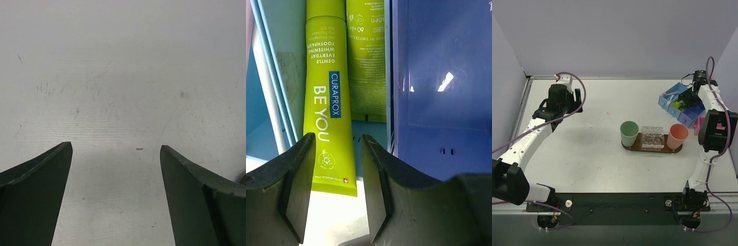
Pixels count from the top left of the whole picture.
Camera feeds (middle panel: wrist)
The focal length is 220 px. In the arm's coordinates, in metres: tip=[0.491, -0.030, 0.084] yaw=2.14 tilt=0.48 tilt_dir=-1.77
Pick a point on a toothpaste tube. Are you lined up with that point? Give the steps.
Toothpaste tube: pixel (328, 77)
Going straight down, the gripper lands at: (342, 129)
Offset right in the image ~ -0.016 m
Offset up in the image ~ 0.033 m
Image right, in the arm's axes = (cos(yaw), sin(yaw)) = (cos(2.14), sin(2.14)) = (-0.539, 0.842)
Image up, in the arm's axes = (-sin(yaw), cos(yaw)) = (-0.842, -0.539)
Move = offset right * image right + offset up * image up = -0.016 * (-0.539, 0.842) + 0.033 * (-0.842, -0.539) = (-0.019, -0.031) m
New position = tip + move = (0.491, -0.030) + (-0.019, -0.031) = (0.472, -0.061) m
Length of the move = sqrt((-0.019)**2 + (-0.031)**2) = 0.036 m
Lined up (within 0.02 m)? 0.036 >= 0.02, so no
